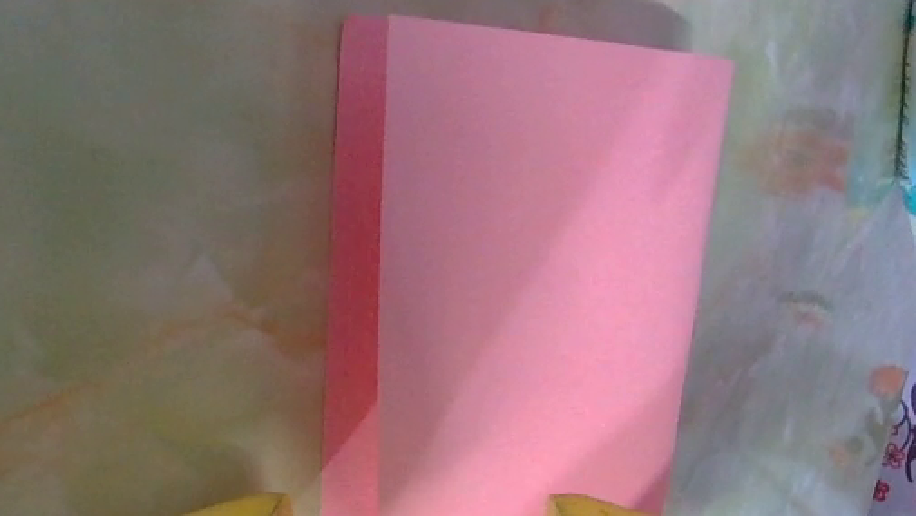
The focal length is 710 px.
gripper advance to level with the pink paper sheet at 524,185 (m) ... 0.03
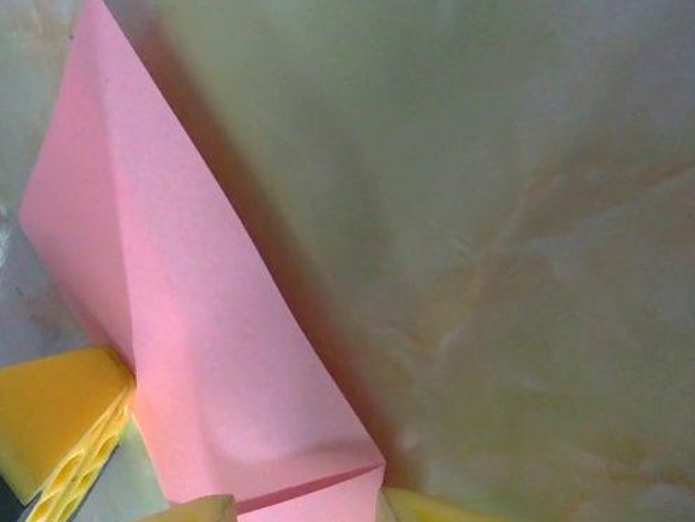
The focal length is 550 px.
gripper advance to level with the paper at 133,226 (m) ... 0.05
